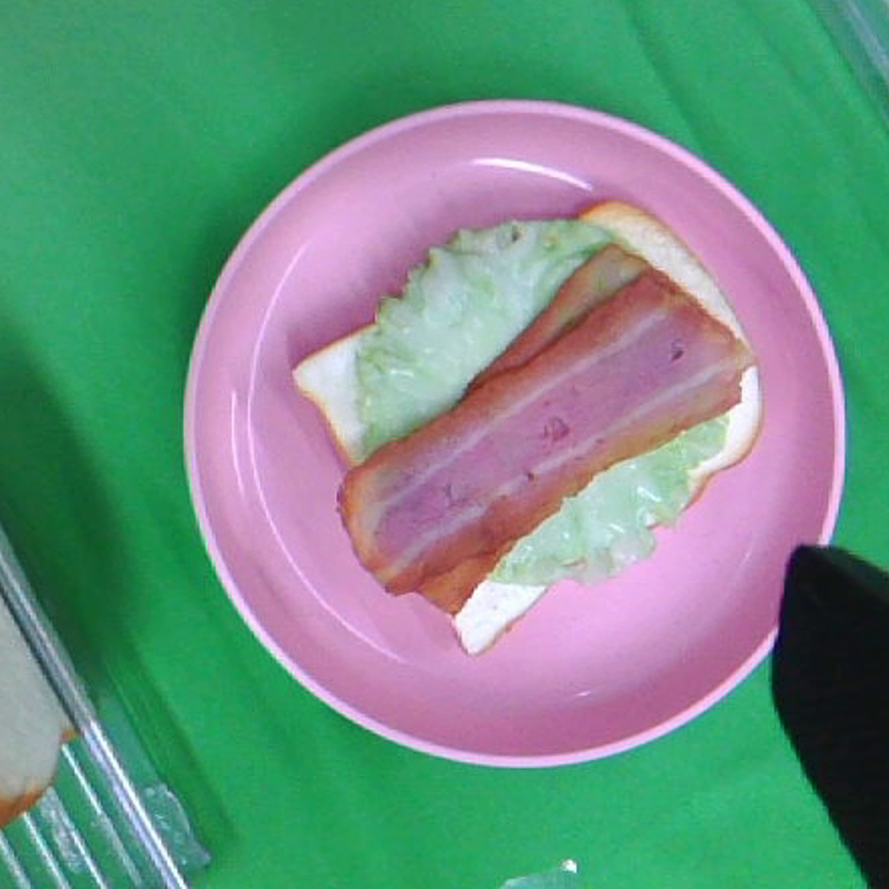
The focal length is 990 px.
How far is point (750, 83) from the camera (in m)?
0.35
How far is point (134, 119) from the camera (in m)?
0.35
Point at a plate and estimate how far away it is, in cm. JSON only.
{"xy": [619, 658], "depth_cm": 33.4}
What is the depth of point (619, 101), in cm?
35.1
